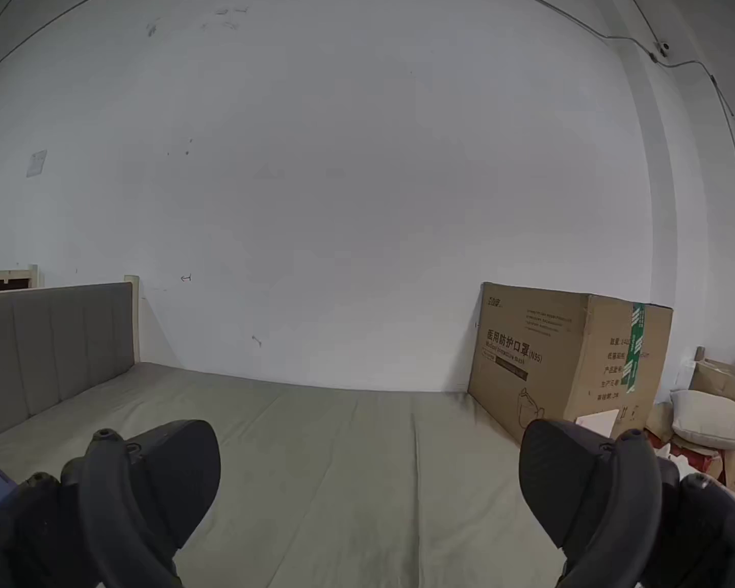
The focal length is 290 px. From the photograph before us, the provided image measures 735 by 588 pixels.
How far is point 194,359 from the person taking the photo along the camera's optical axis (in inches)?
42.70

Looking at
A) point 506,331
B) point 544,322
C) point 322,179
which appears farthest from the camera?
point 322,179

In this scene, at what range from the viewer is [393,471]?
2.043 feet

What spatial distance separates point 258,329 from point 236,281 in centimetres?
21.1

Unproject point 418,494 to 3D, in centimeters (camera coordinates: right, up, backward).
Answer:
(11.3, -44.4, -53.7)

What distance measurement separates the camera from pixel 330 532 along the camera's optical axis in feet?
1.344

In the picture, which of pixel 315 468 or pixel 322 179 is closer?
pixel 315 468

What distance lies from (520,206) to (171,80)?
178.4cm

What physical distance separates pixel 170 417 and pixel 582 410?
3.851 feet

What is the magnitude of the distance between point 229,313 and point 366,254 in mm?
602

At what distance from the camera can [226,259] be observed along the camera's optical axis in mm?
1068

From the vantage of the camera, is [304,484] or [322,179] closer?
[304,484]

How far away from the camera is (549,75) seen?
42.87 inches

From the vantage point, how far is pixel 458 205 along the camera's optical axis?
1.137m

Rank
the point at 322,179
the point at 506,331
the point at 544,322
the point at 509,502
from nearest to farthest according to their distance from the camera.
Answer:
the point at 509,502 → the point at 544,322 → the point at 506,331 → the point at 322,179

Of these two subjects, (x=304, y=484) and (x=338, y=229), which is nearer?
(x=304, y=484)

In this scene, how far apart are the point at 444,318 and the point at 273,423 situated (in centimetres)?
77.3

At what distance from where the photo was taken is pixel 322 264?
1110 mm

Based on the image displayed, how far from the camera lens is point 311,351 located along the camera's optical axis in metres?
1.132

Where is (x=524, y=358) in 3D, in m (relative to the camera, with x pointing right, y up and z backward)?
(0.516, -0.212, -0.852)

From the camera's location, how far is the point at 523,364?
84.8 centimetres

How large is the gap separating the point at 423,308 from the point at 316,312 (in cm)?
43.1

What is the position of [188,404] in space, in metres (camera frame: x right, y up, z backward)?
(-0.580, -0.360, -0.787)
